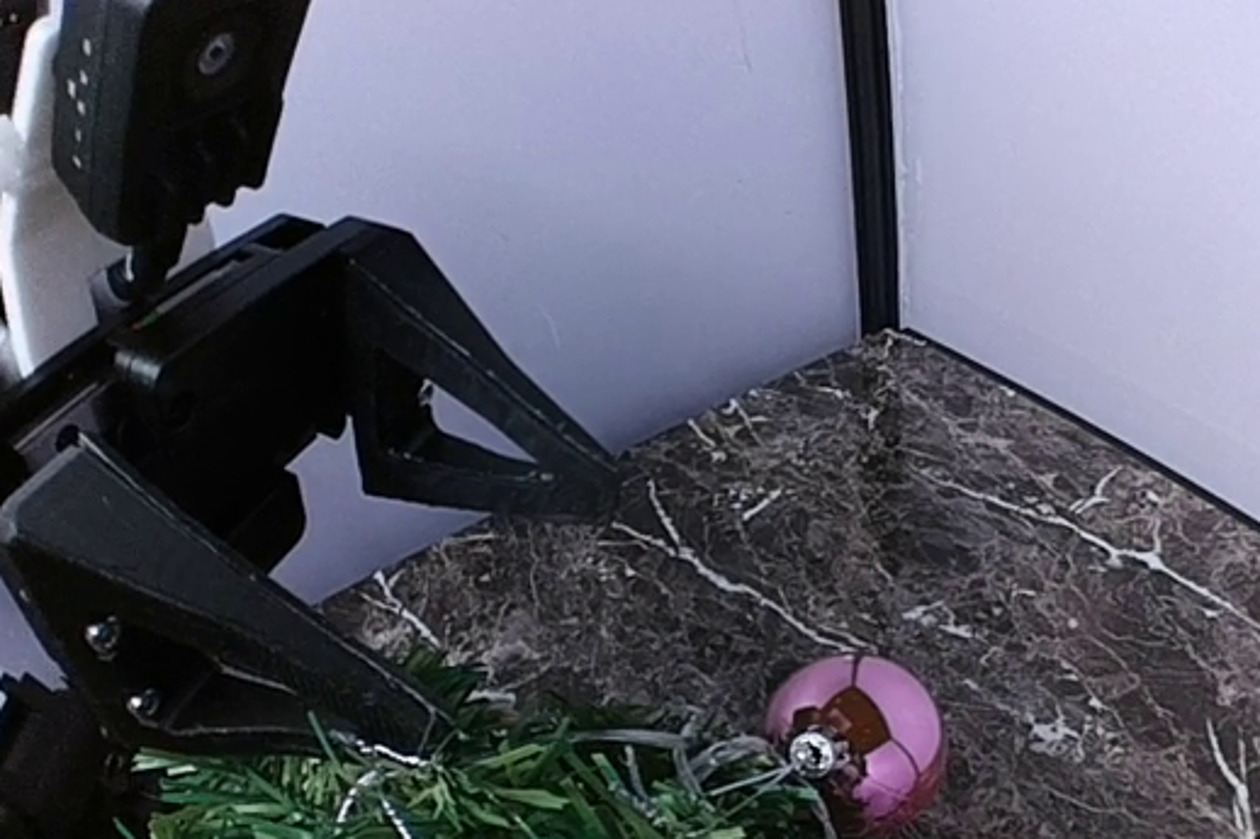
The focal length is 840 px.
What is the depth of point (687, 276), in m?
0.685
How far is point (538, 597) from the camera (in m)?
0.548
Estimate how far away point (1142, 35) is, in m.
0.448
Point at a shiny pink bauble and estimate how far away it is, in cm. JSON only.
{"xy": [864, 704], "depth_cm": 19.3}
